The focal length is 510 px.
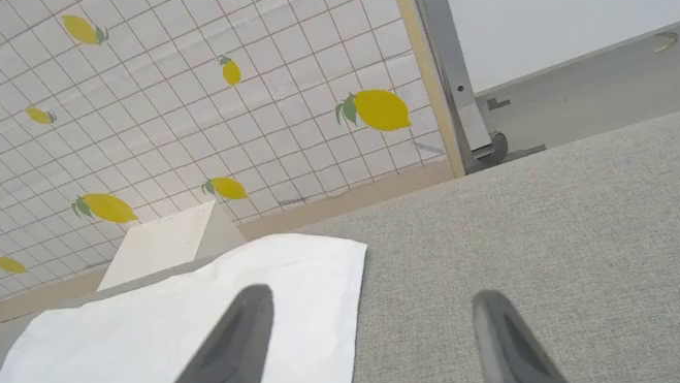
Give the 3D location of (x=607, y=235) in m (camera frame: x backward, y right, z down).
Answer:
(-0.293, 0.158, 0.026)

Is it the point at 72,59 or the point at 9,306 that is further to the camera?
the point at 9,306

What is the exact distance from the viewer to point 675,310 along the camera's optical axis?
0.239 meters

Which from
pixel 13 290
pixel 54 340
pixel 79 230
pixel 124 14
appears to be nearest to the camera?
pixel 54 340

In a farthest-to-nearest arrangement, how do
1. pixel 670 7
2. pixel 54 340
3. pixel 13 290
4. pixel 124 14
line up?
pixel 13 290 → pixel 670 7 → pixel 124 14 → pixel 54 340

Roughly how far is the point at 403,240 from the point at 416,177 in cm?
59.8

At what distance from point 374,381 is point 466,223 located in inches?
5.34

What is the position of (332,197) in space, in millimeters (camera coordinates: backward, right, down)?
(-1001, -13, 14)

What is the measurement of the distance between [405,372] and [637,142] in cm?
23.5

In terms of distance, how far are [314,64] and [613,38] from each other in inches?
22.65

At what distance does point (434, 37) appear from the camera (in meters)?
0.966

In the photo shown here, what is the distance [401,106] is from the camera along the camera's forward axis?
2.868 feet

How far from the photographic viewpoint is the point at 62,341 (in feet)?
1.399

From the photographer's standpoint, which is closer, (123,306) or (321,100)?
(123,306)

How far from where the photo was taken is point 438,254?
13.33 inches

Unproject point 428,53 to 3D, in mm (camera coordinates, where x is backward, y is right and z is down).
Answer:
(-824, 141, -215)

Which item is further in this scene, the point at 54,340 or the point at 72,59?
the point at 72,59

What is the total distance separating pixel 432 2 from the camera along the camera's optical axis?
937mm

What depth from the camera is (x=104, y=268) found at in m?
1.166

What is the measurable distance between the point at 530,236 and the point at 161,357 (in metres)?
0.274

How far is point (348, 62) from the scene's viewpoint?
0.835 m

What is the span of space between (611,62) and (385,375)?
0.971 m

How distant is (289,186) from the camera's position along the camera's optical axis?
3.259 ft
